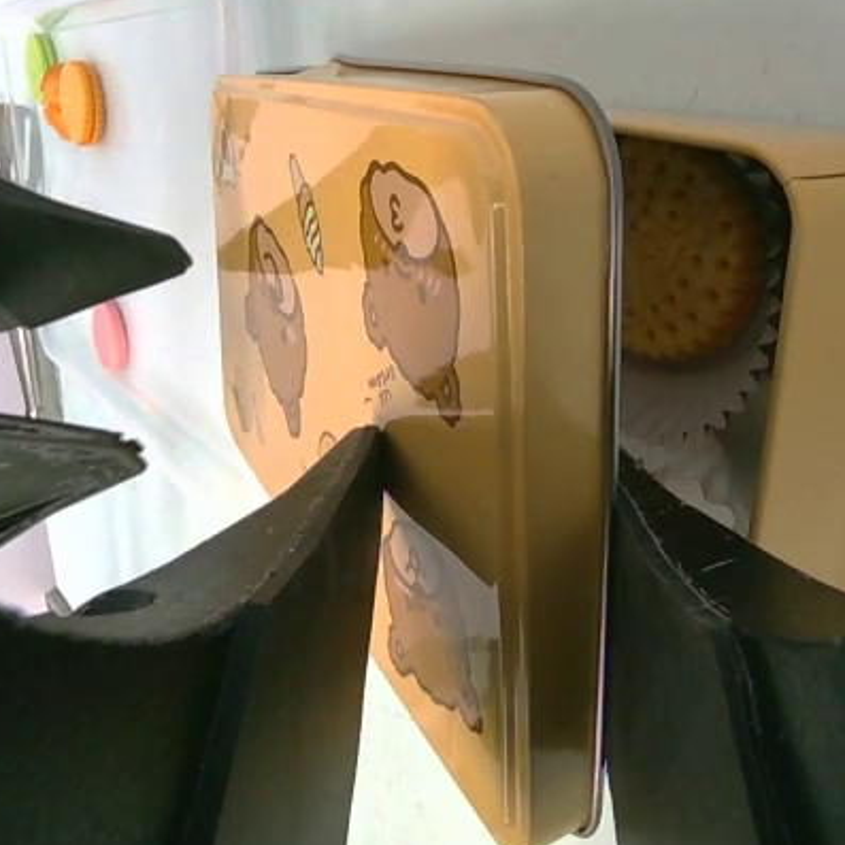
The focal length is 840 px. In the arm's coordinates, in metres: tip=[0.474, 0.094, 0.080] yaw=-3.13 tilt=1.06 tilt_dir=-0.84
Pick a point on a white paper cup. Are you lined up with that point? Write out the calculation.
White paper cup: pixel (701, 422)
Spot straight below the gripper: (626, 409)
Gap right in the image ~ 0.020 m
Gap up in the image ~ 0.002 m
Image right, in the arm's axes = (cos(yaw), sin(yaw)) = (cos(-3.13), sin(-3.13)) = (-1.000, -0.012)
Image up, in the arm's axes = (-sin(yaw), cos(yaw)) = (0.012, -1.000)
Move = gap right * image right + gap up * image up = 0.020 * (-1.000, -0.012) + 0.002 * (0.012, -1.000) = (-0.020, -0.002) m
Goal = tip + move = (0.474, 0.094) + (-0.020, -0.002) = (0.454, 0.092) m
Length of the move = sqrt((-0.020)**2 + (-0.002)**2) = 0.02010 m
Lined up (within 0.02 m)? 0.02010 >= 0.02, so no
